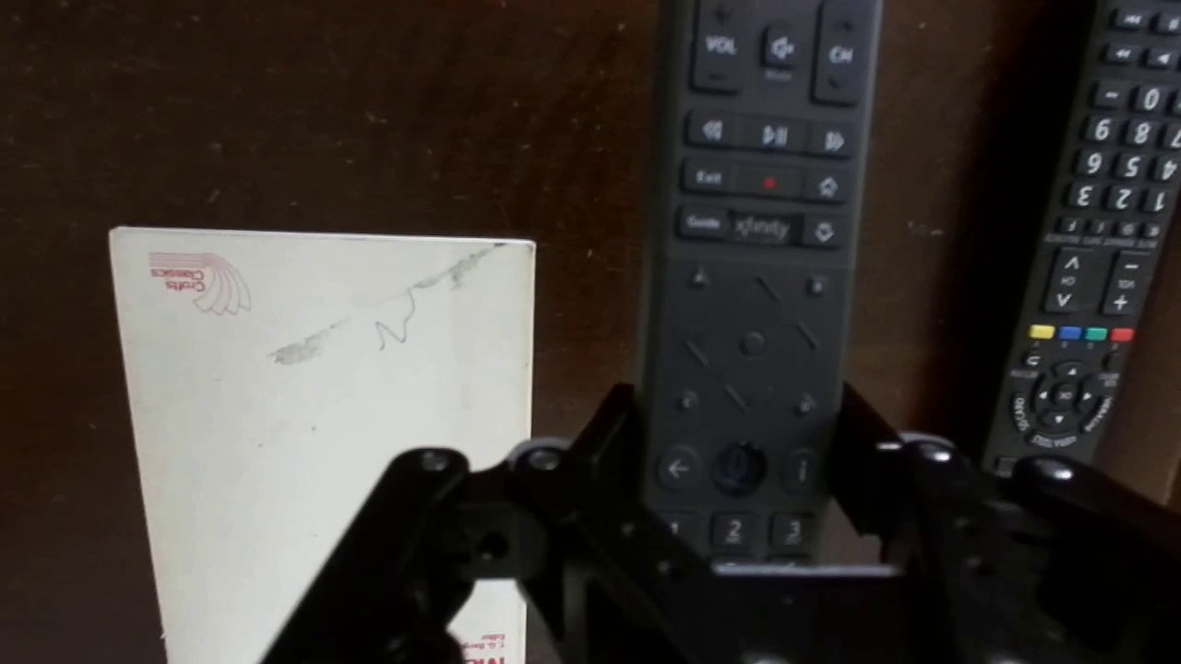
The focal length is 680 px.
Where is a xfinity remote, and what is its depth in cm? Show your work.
Position in the image: (764, 72)
Endpoints: (645, 270), (851, 286)
Size in pixels = sqrt((851 - 645)^2 + (286 - 270)^2) = 207 px
Actual size: about 4.3 cm
Distance = focal length * actual size / size in pixels = 680 * 4.3 / 207 = 14.1 cm
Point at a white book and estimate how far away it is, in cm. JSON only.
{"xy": [329, 349], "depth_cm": 22.3}
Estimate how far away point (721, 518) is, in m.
0.14
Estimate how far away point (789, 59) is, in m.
0.13
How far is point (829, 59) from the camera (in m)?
0.14
